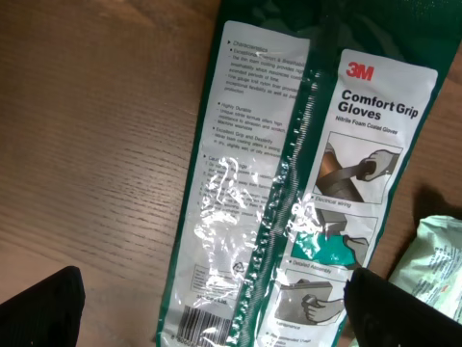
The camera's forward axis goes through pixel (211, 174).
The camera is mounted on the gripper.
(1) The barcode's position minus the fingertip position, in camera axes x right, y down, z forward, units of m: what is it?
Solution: (-0.005, 0.079, 0.133)
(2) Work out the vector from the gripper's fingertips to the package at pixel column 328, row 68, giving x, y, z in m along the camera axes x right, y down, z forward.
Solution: (0.067, -0.094, 0.083)
